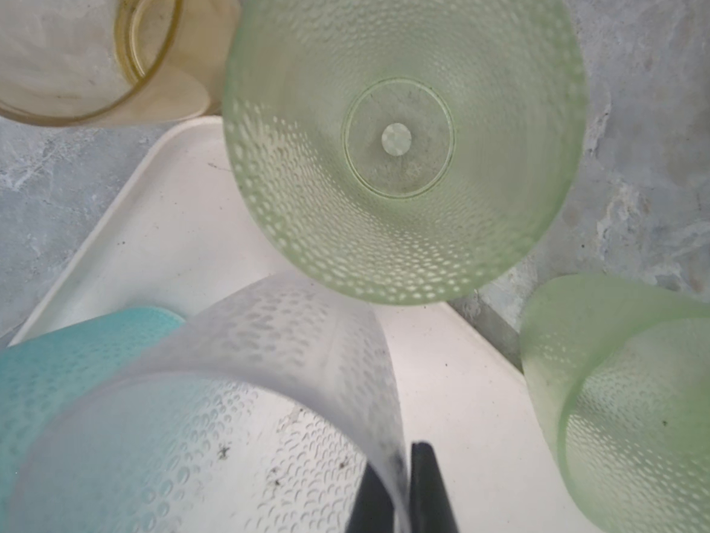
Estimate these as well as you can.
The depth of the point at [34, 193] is 0.20 m.
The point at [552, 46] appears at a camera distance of 0.08 m.
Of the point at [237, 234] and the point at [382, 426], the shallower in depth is the point at [382, 426].
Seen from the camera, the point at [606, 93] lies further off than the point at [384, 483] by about 0.08 m.
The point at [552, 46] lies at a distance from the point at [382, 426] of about 0.08 m.
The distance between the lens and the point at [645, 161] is 0.17 m.
